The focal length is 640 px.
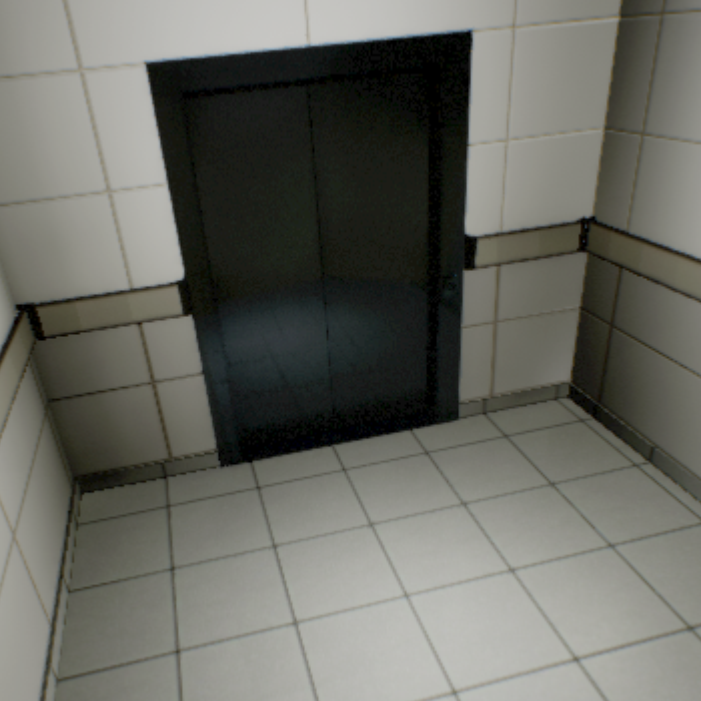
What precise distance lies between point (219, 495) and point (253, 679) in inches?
48.4

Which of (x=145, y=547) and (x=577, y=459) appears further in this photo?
(x=577, y=459)

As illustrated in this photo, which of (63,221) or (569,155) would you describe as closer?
(63,221)

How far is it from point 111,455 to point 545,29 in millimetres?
3118

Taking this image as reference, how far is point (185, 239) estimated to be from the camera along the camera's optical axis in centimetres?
314

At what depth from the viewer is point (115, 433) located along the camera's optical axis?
3453 mm

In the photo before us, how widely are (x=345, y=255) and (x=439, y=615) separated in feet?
6.29

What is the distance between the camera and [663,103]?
125 inches

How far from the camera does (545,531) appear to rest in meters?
3.09

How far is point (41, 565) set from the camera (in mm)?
2561

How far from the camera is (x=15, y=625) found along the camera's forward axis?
6.96 ft

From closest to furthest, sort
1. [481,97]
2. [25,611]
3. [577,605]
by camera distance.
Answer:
[25,611], [577,605], [481,97]

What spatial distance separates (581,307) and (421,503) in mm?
1605

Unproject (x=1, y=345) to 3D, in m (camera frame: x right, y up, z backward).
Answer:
(-1.50, 0.01, -2.66)

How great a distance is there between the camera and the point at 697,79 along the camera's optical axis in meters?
2.97

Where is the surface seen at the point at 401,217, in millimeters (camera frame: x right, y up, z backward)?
(263, 700, -3576)

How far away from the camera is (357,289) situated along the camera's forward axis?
12.0ft

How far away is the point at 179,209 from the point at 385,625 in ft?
6.93

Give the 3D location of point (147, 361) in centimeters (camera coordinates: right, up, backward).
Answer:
(-109, -7, -335)

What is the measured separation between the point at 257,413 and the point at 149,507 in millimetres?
828

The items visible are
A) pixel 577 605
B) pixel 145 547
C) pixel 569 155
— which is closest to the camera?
pixel 577 605

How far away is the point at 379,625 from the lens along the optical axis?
2.60 metres

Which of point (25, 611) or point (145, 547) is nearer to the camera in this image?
point (25, 611)
